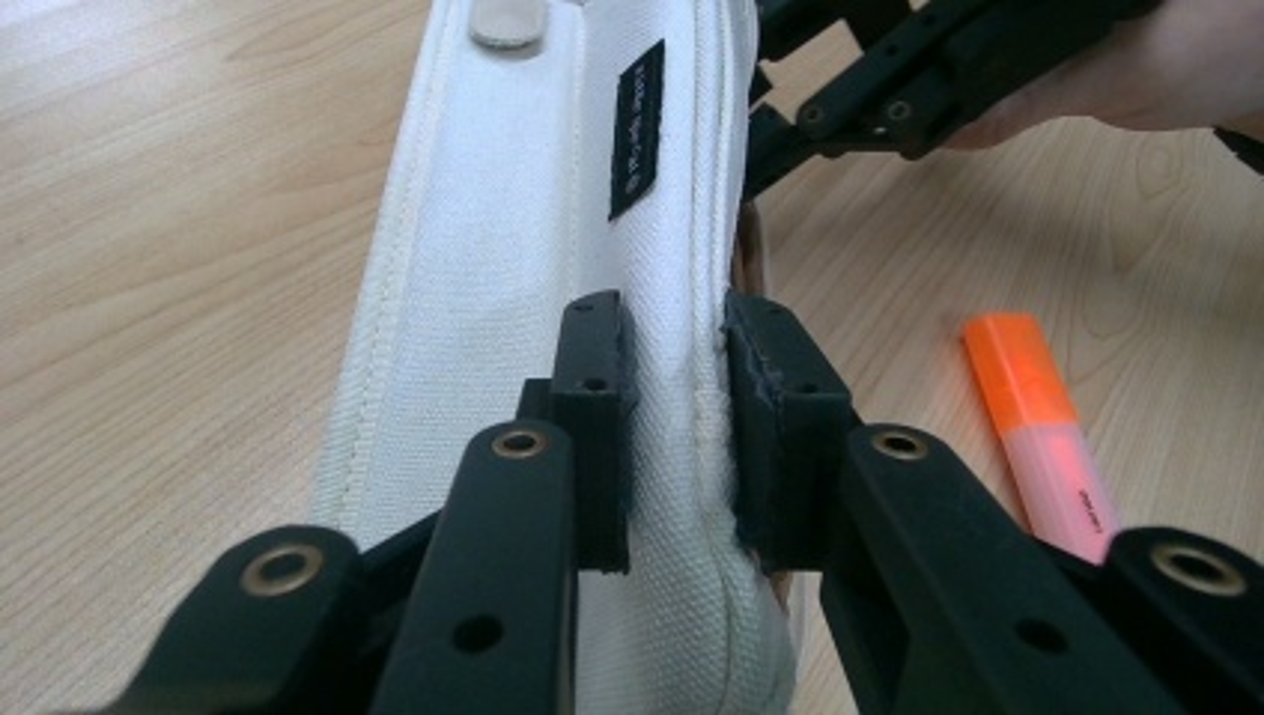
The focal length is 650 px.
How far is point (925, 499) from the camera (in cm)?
6.7
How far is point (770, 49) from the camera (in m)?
0.198
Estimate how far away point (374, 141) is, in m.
0.211
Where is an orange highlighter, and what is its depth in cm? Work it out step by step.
Location: (1071, 516)
Opposite edges: (1007, 452), (1076, 424)
Size in pixels = sqrt((1076 - 1007)^2 + (452 - 424)^2) = 74 px
Physical size ≈ 2.2 cm
Distance = focal length * physical size / size in pixels = 650 * 2.2 / 74 = 19.3 cm
